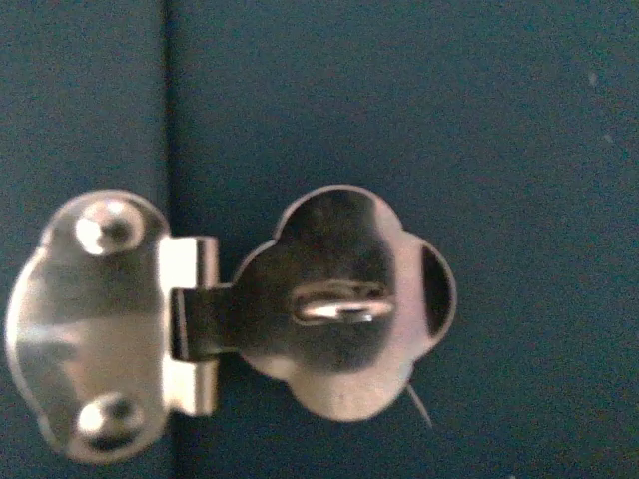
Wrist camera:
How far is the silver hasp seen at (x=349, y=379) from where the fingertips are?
~0.8 centimetres.
